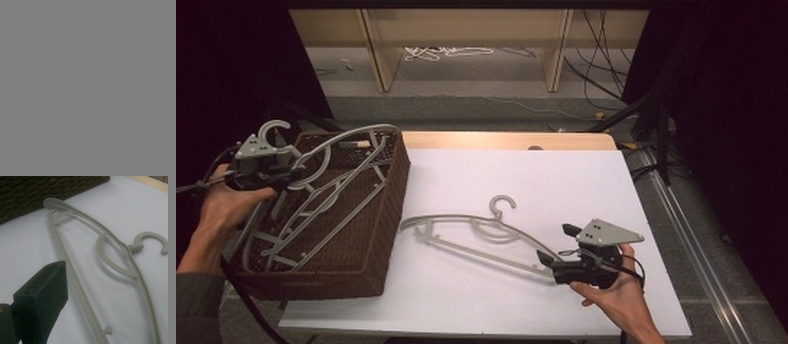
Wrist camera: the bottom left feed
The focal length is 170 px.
* **depth offset point (80, 258) relative to point (98, 288) (cm):** 4.4
* **depth reading for point (93, 189) (cm):** 46.2
* **point (146, 270) → point (145, 178) length (cm):** 39.1
* **nearer of point (103, 227) and point (146, 270):** point (146, 270)
